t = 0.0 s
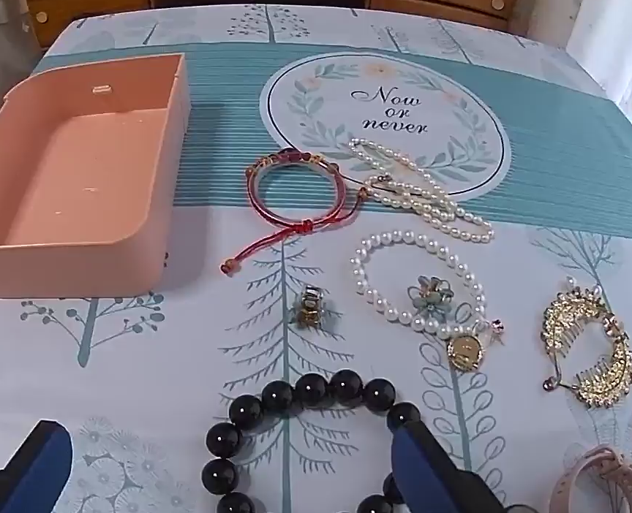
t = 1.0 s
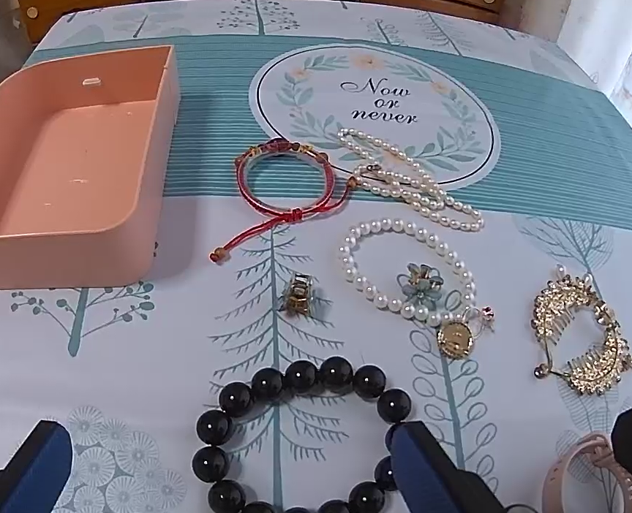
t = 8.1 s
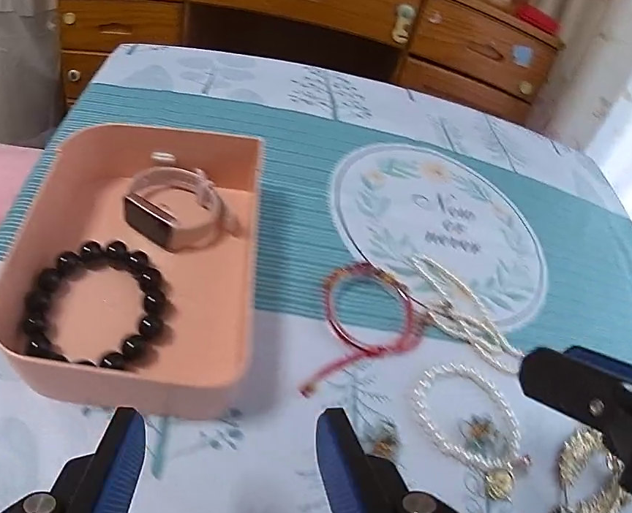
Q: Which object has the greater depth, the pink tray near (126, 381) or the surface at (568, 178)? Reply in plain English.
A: That would be the surface at (568, 178).
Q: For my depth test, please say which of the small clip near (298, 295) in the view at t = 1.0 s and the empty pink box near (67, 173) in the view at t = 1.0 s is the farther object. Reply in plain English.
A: Looks like the empty pink box.
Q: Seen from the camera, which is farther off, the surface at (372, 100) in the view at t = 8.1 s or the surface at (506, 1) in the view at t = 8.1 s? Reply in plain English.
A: Farther: the surface at (506, 1) in the view at t = 8.1 s
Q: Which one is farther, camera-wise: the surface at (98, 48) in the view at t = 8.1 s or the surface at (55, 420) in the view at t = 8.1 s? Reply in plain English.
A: The surface at (98, 48) in the view at t = 8.1 s is the farther one.
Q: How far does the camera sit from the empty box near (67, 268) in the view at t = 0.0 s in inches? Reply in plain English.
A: The empty box near (67, 268) in the view at t = 0.0 s sits about 8 in away.
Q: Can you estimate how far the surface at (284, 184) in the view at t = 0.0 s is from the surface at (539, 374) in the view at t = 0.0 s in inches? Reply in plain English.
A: The distance is about 8 in.
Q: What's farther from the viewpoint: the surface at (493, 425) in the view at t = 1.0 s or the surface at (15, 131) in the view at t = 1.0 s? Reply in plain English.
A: The surface at (15, 131) in the view at t = 1.0 s is the farther one.
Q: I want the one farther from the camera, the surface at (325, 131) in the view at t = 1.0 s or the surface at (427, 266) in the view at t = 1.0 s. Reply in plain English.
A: The surface at (325, 131) in the view at t = 1.0 s sits farther back.
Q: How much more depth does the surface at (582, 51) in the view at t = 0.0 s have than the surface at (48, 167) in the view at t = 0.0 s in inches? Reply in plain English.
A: It's 15 in deeper.
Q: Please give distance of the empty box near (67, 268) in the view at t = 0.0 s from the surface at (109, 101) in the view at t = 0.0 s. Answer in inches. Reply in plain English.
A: Roughly 7 in.
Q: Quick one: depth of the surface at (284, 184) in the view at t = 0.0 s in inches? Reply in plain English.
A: About 11 in from the camera.
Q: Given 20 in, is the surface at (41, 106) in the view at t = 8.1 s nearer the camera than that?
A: No.
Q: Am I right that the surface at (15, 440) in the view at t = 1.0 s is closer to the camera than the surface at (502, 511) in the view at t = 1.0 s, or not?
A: No.
